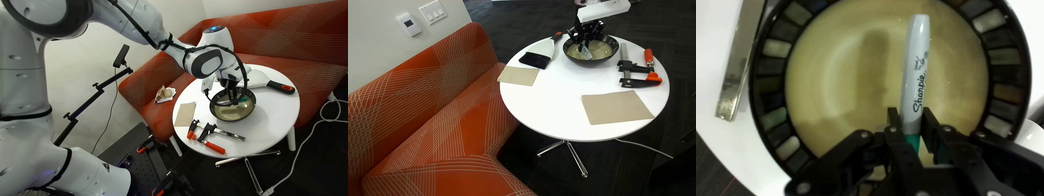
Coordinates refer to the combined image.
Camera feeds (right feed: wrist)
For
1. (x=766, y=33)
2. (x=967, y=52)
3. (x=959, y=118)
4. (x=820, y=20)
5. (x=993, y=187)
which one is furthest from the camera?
(x=959, y=118)

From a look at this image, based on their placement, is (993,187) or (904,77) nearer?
(993,187)

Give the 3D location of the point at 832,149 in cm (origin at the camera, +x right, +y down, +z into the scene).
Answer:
(-2.1, 2.7, 10.7)

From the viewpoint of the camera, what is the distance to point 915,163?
8.9cm

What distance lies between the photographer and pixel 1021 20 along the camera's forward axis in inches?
6.97

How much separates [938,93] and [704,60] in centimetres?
21.7

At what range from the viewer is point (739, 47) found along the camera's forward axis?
6.48 inches

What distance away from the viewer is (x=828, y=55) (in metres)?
0.16

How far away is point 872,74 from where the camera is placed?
17.7cm

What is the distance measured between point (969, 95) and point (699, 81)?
0.25 meters

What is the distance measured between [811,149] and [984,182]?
130 millimetres

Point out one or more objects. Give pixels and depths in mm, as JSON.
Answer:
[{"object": "green marker", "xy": [914, 81], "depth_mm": 144}]

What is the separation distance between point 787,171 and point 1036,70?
0.785 feet

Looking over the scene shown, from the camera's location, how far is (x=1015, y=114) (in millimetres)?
158

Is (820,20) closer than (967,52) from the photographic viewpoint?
Yes

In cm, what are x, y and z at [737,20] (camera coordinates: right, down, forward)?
(-11.5, -6.7, 17.1)

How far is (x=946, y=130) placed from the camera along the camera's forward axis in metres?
0.12

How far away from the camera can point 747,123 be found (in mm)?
202
